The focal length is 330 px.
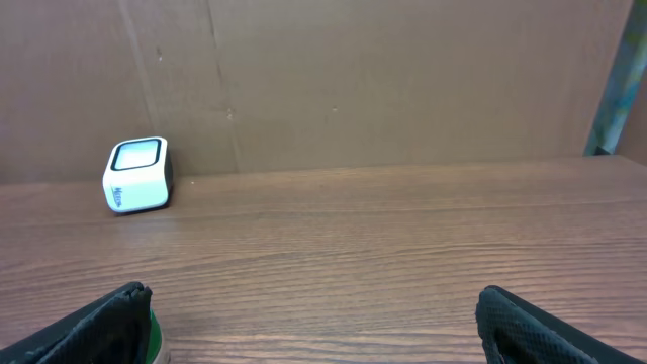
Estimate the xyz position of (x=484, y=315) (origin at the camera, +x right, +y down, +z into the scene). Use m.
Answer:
(0.047, 0.038, 0.092)

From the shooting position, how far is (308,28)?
53.6cm

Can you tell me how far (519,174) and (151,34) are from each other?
0.674m

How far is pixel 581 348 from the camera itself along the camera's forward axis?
62mm

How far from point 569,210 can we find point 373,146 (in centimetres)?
32.0

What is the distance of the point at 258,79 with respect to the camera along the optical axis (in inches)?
22.56

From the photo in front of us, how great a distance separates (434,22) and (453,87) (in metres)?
0.114

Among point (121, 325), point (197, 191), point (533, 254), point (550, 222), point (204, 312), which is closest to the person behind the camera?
point (121, 325)

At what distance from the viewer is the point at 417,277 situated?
1.177 ft

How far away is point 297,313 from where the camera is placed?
32.4 cm

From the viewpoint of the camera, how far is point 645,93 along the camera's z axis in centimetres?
56.7

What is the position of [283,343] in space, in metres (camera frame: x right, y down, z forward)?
(-0.033, 0.146, 0.294)

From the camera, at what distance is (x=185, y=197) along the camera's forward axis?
0.565 meters

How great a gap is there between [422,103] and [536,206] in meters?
0.248

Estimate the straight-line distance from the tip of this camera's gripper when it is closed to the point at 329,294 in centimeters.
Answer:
26.3

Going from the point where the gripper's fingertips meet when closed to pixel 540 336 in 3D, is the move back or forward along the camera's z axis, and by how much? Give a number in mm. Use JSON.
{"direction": "back", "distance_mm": 24}

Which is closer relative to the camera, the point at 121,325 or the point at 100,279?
the point at 121,325

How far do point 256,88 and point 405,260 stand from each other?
387 millimetres

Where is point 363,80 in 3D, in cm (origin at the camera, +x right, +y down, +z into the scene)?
(7.5, -17.5, 57.1)

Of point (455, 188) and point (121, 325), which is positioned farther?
point (455, 188)

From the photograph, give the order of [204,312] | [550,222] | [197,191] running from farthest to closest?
[197,191]
[550,222]
[204,312]

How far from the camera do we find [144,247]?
439 mm

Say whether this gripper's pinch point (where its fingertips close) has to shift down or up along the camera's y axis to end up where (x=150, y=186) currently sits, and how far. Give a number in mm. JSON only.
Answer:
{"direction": "up", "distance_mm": 26}

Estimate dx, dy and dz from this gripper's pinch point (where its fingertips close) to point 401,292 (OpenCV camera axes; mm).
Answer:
(85, 82, 246)

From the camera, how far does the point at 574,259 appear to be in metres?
0.370

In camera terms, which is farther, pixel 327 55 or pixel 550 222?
pixel 327 55

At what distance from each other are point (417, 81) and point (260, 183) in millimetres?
331
